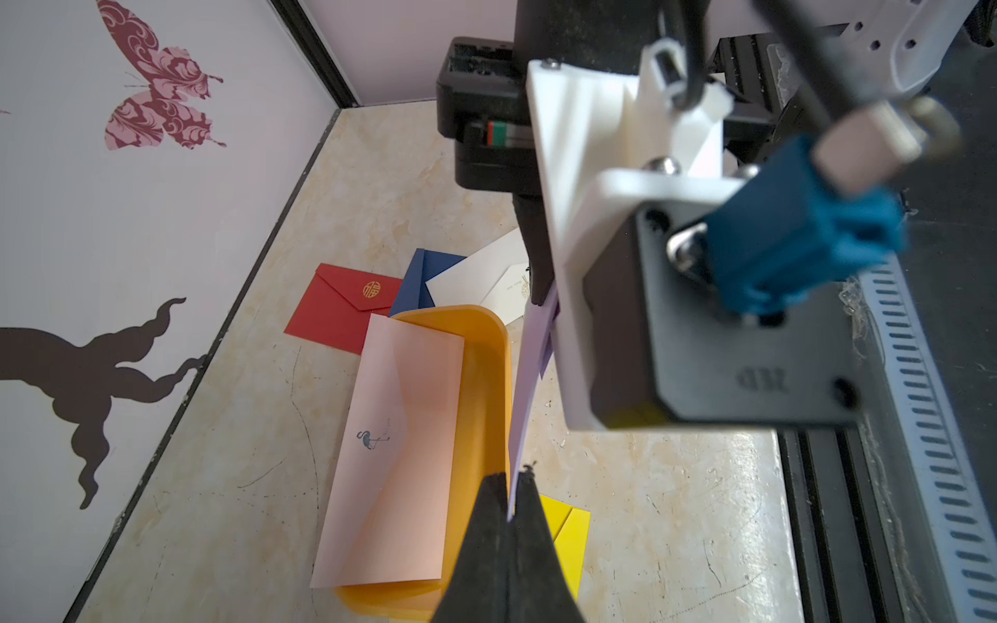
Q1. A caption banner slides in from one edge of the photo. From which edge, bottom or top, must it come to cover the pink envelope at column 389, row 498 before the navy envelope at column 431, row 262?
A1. bottom

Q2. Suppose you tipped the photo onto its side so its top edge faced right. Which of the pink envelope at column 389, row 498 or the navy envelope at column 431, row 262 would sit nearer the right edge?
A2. the navy envelope

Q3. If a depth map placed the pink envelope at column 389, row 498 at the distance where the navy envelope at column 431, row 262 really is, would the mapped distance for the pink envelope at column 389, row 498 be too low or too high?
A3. too high

